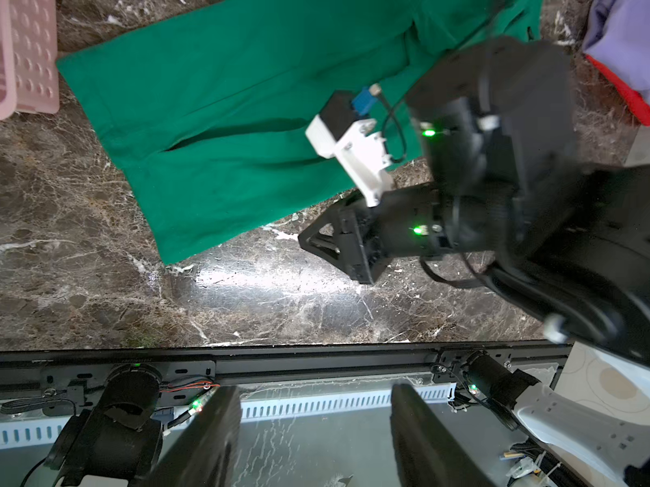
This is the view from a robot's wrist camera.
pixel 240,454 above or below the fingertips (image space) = below
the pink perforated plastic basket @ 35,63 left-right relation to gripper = left
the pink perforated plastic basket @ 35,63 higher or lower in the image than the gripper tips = higher
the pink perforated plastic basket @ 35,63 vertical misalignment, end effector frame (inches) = 4.4 up
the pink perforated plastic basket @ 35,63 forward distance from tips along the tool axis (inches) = 8.1
